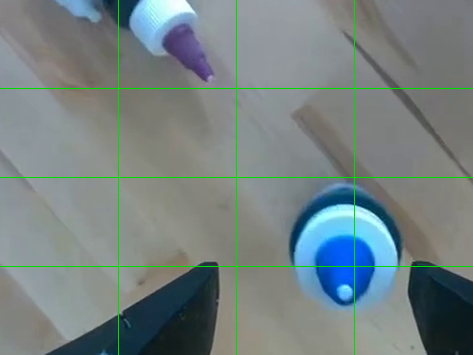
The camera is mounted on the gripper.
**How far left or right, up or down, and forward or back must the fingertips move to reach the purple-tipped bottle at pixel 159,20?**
Left: 6.5 centimetres, then up: 7.5 centimetres, then forward: 9.3 centimetres

